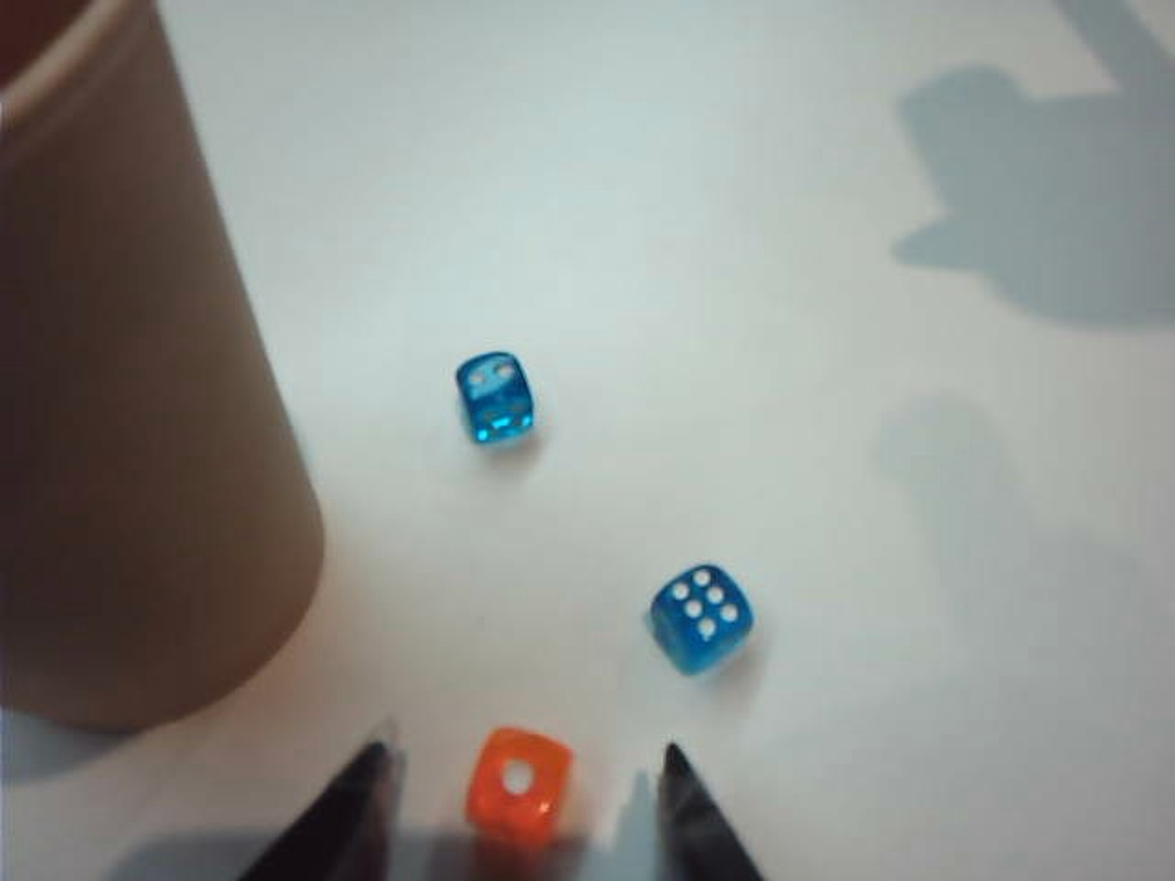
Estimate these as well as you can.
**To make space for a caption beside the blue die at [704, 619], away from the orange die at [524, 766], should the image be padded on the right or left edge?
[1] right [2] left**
[1] right

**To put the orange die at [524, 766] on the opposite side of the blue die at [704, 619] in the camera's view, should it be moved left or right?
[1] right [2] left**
[1] right

